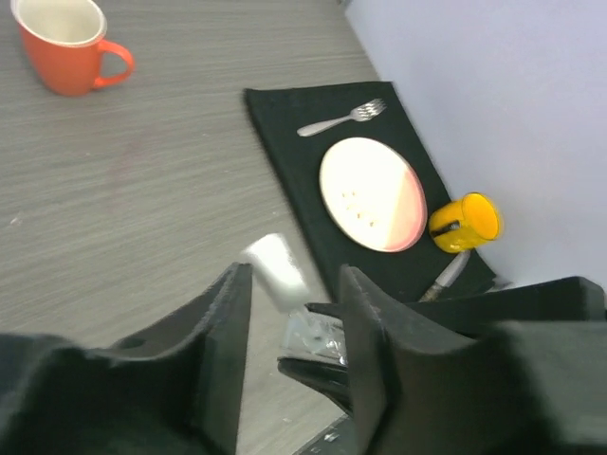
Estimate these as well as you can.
Operator: If a tool must reach the orange mug from the side not facing the yellow cup, is that right or left, from the camera's view?
Robot: Left
Operator: With depth measured from the camera, does `depth(the yellow cup) > depth(the orange mug)` hold?
Robot: Yes
Operator: In standard pixel coordinates, does the yellow cup have a smaller x-coordinate than the orange mug?
Robot: No
Operator: After a quarter turn clockwise of the image, which of the yellow cup or the orange mug lies closer to the left edge?
Robot: The yellow cup
Operator: After rotating the image 180 degrees, would the orange mug be shown lower than the yellow cup?
Robot: Yes
